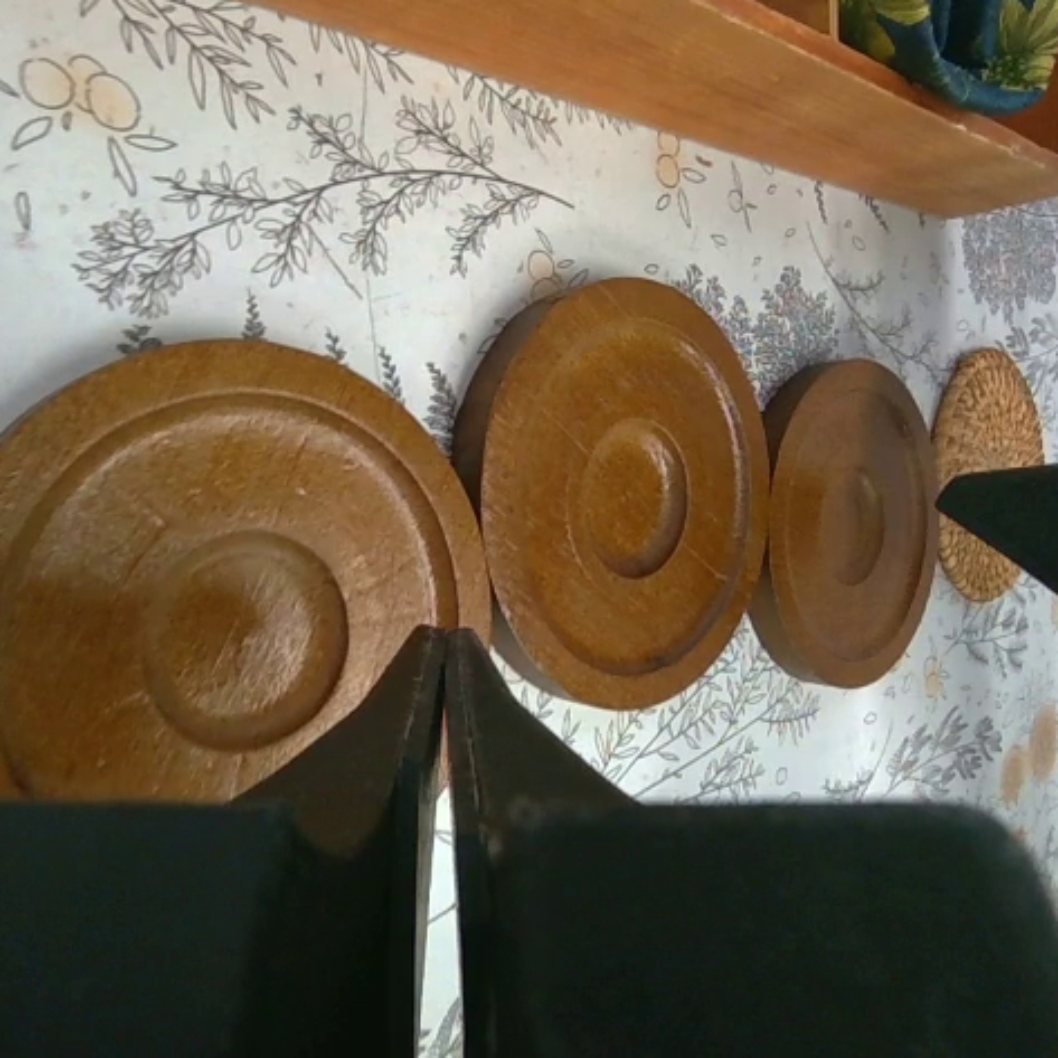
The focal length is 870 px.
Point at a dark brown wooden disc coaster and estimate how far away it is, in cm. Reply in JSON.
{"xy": [607, 455], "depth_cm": 21.6}
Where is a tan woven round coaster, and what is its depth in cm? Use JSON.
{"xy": [989, 426], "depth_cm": 36.0}
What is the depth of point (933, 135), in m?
0.24
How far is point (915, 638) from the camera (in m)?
0.34
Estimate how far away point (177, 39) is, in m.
0.15
